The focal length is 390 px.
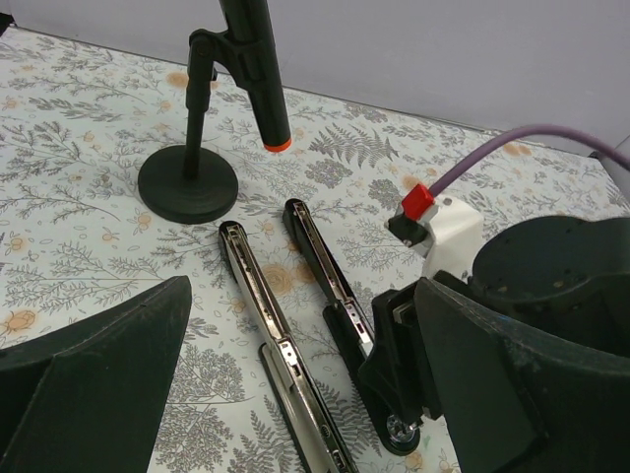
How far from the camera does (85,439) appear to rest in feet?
0.26

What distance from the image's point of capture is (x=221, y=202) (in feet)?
1.47

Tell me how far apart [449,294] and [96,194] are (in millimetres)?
414

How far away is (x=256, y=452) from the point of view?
322 millimetres

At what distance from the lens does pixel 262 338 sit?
381 mm

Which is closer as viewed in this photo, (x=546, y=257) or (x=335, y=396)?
(x=546, y=257)

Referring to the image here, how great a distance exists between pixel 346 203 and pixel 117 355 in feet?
1.48

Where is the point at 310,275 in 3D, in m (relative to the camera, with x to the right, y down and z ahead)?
(0.004, 0.040, 0.441)

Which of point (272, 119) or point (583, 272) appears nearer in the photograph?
point (583, 272)

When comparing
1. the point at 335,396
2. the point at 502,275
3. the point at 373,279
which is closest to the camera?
the point at 502,275

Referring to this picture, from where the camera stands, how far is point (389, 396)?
31.5cm

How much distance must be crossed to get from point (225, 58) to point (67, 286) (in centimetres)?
25.3

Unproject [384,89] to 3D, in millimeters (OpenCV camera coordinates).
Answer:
(139, -271, 691)

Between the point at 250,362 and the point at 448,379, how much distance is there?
0.28 metres

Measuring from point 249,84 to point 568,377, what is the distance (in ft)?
1.13

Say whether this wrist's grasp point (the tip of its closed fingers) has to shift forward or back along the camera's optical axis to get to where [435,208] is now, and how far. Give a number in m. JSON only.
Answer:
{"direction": "forward", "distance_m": 0.097}

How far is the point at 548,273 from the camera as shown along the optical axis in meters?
0.16

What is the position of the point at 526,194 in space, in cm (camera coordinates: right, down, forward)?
(38.2, -7.9, 66.9)

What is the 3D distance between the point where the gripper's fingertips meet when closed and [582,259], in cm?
11.4

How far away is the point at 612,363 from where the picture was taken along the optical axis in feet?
0.23

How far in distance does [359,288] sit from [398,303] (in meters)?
0.19

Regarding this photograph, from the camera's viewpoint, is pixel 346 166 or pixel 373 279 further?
pixel 346 166

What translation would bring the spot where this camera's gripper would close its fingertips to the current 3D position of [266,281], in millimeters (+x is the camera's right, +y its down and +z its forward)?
(-40, 24, 241)

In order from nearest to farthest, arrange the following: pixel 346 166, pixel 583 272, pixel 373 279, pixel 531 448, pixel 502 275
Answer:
pixel 531 448, pixel 583 272, pixel 502 275, pixel 373 279, pixel 346 166

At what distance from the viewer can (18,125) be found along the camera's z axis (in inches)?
17.49

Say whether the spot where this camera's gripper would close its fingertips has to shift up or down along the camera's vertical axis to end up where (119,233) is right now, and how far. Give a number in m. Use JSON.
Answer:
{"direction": "up", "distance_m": 0.025}

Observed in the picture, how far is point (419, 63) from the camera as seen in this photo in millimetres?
655
